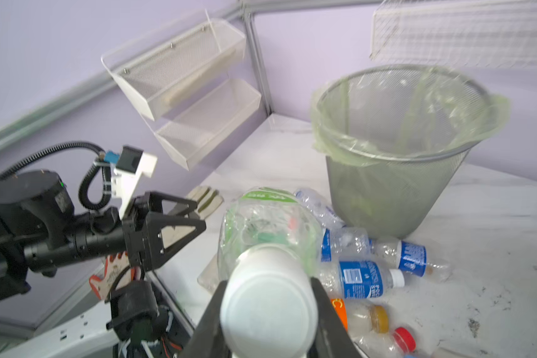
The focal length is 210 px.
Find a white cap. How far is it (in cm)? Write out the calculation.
Pixel: (269, 311)
Edges: (221, 303), (315, 303)
Size in pixels = 315 - 221 = 94 px
Real size: about 3.0 cm
Distance = focal length * real size / size in pixels = 210 * 3.0 / 94 = 6.7 cm
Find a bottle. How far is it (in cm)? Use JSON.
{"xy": [331, 223], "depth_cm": 51.9}
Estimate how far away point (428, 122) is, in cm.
42.9
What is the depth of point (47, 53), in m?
0.431
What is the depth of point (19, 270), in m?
0.250
